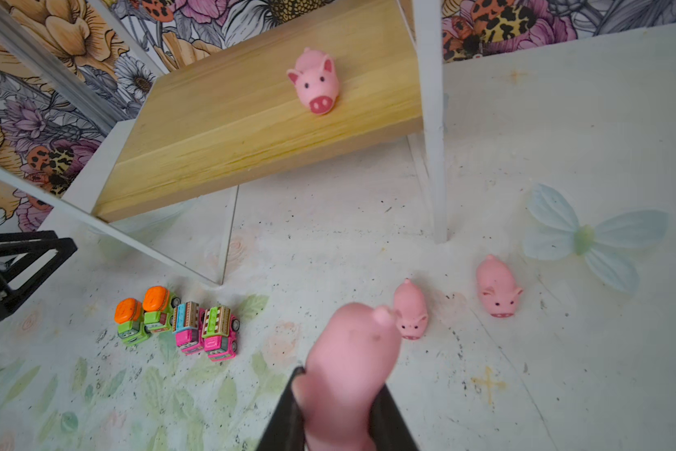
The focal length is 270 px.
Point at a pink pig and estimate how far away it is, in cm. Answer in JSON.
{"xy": [314, 74], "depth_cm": 18.4}
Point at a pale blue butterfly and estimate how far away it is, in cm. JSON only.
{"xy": [634, 229], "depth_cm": 24.9}
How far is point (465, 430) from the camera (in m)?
0.219
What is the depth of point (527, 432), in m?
0.207
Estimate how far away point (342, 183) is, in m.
0.382
